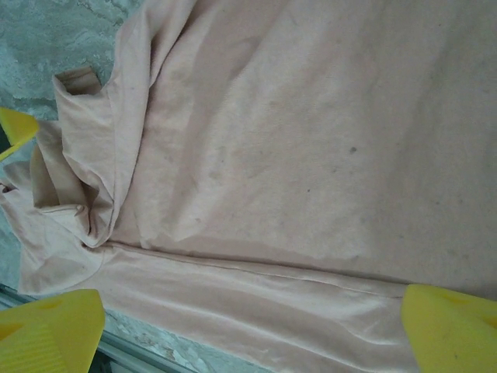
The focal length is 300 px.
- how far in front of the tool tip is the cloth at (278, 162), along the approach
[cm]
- about 14.9cm
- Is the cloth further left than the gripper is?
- no
